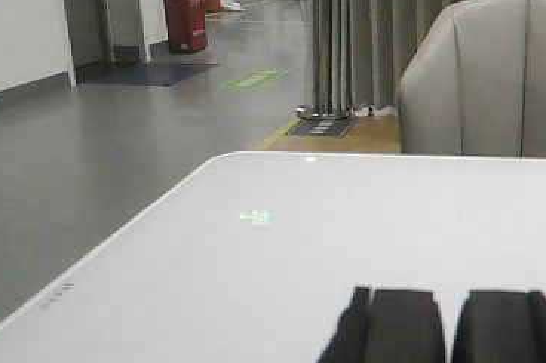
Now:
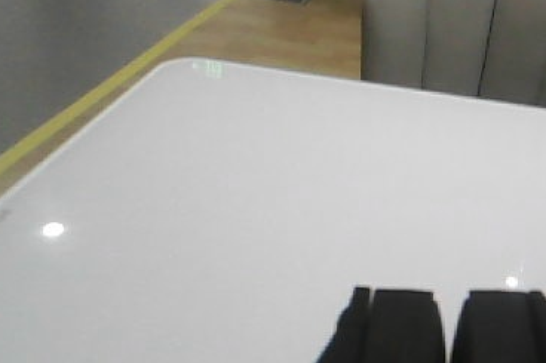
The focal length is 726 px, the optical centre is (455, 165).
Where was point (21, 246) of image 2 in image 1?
[82, 309]
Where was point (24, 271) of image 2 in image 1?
[86, 329]
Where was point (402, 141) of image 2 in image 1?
[448, 196]
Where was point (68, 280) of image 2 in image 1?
[130, 333]
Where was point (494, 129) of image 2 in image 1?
[539, 179]
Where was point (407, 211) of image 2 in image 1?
[460, 250]
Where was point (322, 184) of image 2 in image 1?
[373, 236]
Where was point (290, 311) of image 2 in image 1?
hidden
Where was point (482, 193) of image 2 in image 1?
[535, 230]
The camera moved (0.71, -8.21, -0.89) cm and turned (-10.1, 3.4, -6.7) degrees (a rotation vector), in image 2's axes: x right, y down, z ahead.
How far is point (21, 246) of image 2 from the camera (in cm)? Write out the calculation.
Same point in image 1: (82, 309)
Lens distortion: small
Without the rotation = (82, 309) rotated by (10.1, -3.4, 6.7) degrees = (24, 134)
Disparity in y = 134 - 246 = -112 px
Pixels from centre = 134 - 165 = -31 px
Depth = (focal length * move down - pixels from centre * move ahead) / disparity = (726 * (-8.21) - (-31) * (-0.89)) / (-112) = (-5960.46 - 27.59) / (-112) = -5988.05 / (-112) = 53.5 cm
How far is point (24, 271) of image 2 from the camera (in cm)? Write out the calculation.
Same point in image 1: (86, 329)
Lens distortion: small
Without the rotation = (86, 329) rotated by (10.1, -3.4, 6.7) degrees = (28, 155)
Disparity in y = 155 - 271 = -116 px
Pixels from centre = 155 - 165 = -10 px
Depth = (focal length * move down - pixels from centre * move ahead) / disparity = (726 * (-8.21) - (-10) * (-0.89)) / (-116) = (-5960.46 - 8.9) / (-116) = -5969.36 / (-116) = 51.5 cm
